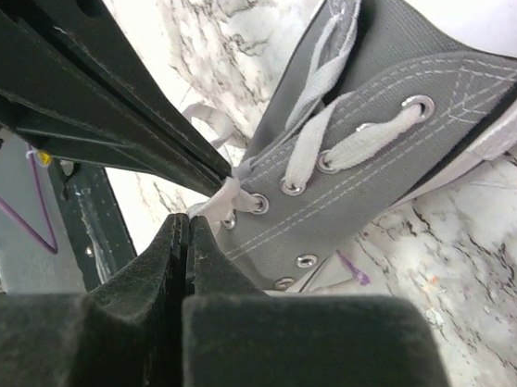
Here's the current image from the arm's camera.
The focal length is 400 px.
<question>The shoe at column 444, row 53 closer than 2.2 inches to the fingertips?
a. No b. Yes</question>
<answer>a. No</answer>
<question>distance from fingertips to the top metal eyelet at column 420, row 99?
a. 2 inches b. 3 inches c. 7 inches d. 1 inch</question>
<answer>b. 3 inches</answer>
